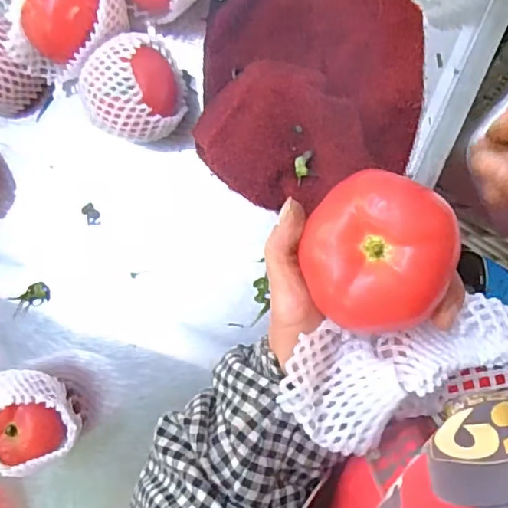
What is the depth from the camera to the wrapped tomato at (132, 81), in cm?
43.3
